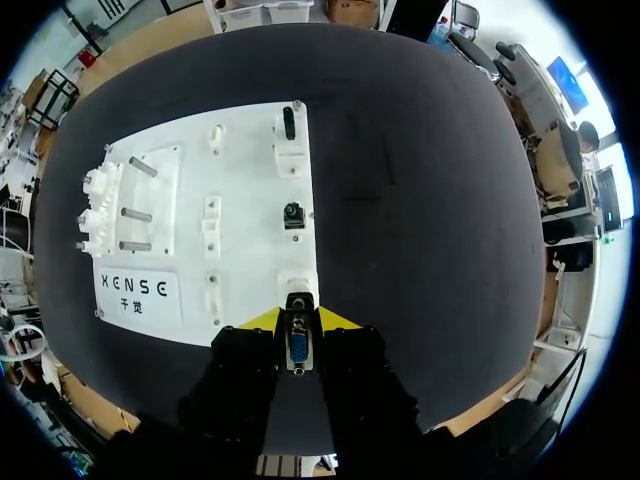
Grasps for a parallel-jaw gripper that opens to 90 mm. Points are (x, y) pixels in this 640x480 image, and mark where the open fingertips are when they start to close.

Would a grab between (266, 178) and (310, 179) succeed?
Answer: No

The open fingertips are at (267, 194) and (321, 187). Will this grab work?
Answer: No

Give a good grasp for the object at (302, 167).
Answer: [[265, 138], [314, 131]]

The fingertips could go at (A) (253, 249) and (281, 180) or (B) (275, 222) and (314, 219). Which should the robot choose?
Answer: B

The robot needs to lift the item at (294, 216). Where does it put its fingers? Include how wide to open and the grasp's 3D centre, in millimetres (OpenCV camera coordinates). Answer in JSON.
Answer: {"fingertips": [[272, 222], [316, 218]], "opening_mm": 38, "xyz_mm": [-12, -12, 181]}

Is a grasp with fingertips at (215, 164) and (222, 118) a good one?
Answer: Yes

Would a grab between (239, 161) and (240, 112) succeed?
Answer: No

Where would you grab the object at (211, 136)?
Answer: [[204, 141], [233, 137]]

